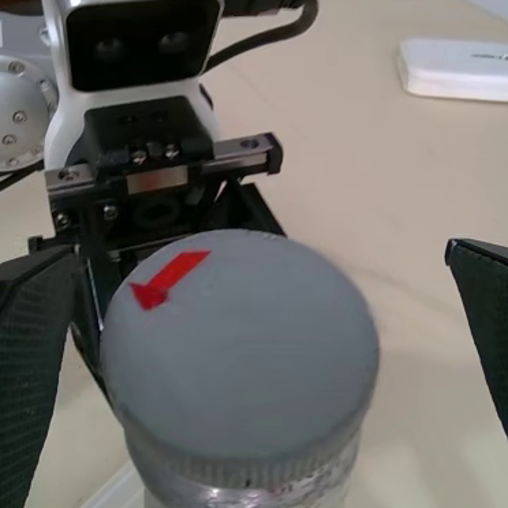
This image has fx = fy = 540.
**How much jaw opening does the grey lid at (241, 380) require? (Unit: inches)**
1.6 in

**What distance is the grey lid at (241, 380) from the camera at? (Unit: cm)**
8.2 cm

